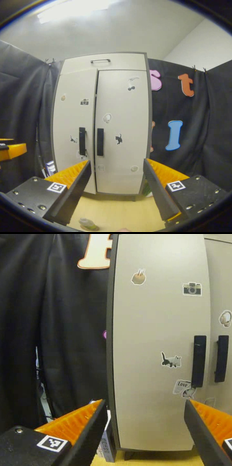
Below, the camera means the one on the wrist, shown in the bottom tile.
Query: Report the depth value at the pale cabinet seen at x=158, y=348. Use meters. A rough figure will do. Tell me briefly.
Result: Measured from the camera, the pale cabinet seen at x=158, y=348 is 0.39 m away.
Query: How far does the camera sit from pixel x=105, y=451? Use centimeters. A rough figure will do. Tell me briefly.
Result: The range from the camera to pixel x=105, y=451 is 53 cm.
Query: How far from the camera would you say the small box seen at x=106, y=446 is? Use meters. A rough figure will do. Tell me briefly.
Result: The distance from the camera to the small box seen at x=106, y=446 is 0.51 m.
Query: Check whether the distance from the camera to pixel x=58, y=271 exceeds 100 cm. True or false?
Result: False.
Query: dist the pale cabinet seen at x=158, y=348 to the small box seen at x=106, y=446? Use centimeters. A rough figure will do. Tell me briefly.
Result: The pale cabinet seen at x=158, y=348 and the small box seen at x=106, y=446 are 45 cm apart.
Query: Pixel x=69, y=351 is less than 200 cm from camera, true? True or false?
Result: True.
